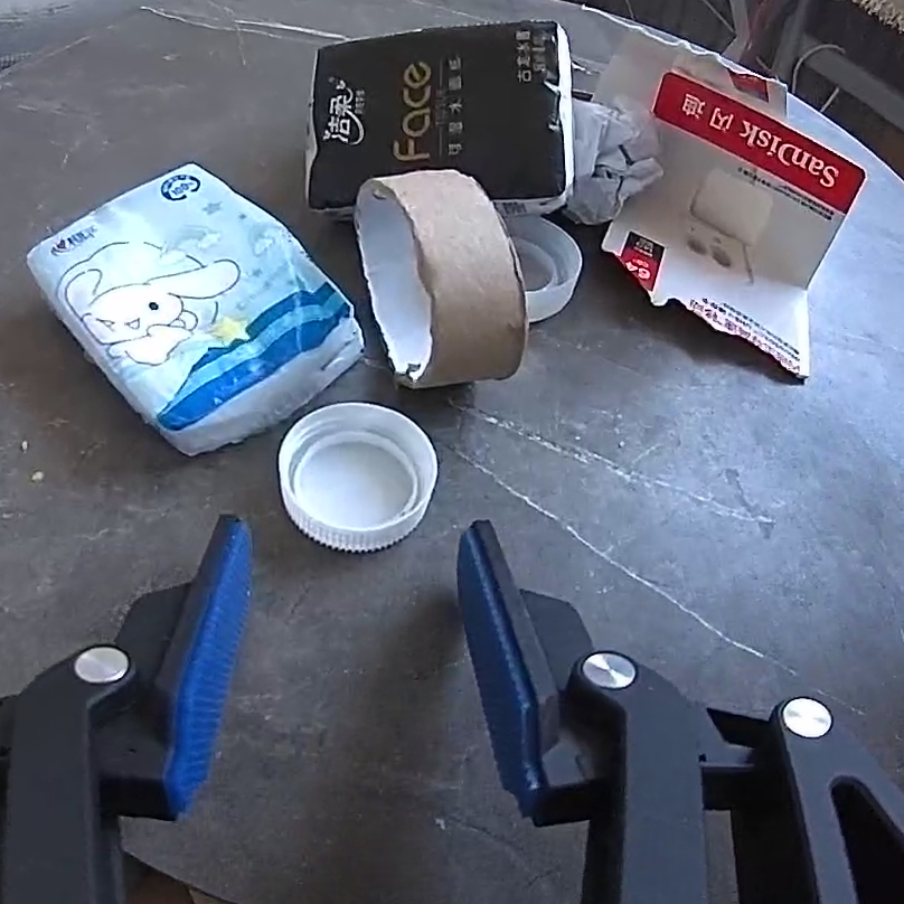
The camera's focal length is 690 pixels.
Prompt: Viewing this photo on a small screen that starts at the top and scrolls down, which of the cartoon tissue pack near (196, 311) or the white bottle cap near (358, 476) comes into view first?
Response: The cartoon tissue pack.

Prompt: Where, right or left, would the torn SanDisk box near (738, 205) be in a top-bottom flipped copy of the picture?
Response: Right.

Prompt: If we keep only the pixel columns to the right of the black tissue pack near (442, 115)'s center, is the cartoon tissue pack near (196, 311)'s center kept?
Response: No.

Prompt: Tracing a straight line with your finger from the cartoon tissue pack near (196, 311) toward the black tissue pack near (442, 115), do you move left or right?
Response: Right.

